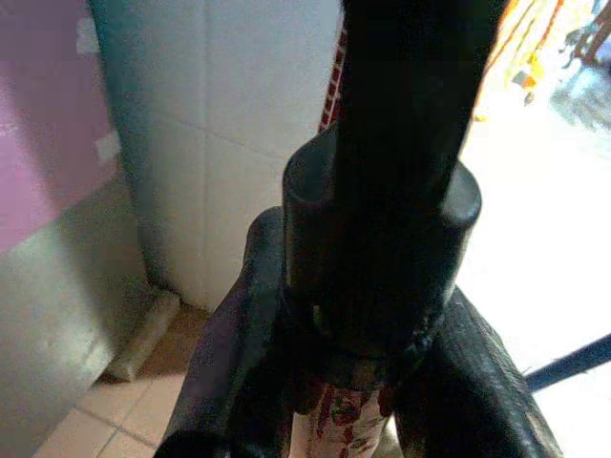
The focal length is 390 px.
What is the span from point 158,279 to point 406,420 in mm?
886

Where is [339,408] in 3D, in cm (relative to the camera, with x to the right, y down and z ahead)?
(0.6, 3.3, 7.1)

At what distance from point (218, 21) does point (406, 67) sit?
47.4 cm

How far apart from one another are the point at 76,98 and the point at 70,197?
125 mm

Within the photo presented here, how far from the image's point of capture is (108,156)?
536 mm

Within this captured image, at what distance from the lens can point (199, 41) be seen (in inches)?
18.93

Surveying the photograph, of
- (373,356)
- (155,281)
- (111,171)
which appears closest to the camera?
(373,356)

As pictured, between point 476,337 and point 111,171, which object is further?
point 111,171

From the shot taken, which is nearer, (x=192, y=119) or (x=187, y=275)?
(x=192, y=119)

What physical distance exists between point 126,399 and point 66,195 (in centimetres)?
46.4

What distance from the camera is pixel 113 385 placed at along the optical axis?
0.766 metres

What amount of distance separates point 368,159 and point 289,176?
0.52 inches

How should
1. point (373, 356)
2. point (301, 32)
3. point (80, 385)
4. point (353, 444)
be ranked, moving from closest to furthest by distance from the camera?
1. point (373, 356)
2. point (353, 444)
3. point (301, 32)
4. point (80, 385)

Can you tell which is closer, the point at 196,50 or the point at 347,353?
the point at 347,353

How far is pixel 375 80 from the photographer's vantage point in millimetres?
54

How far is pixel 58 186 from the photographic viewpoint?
46.9 cm

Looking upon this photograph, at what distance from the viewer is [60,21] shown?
1.303 ft

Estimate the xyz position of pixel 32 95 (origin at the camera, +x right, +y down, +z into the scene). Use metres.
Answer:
(-0.280, -0.134, 0.395)

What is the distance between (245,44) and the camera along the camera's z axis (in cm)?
45.9

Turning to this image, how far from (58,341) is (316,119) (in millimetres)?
507

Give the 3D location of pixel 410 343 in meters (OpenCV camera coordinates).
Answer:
(0.016, 0.018, 0.060)

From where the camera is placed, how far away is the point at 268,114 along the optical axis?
1.666ft

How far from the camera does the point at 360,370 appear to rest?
6.2cm
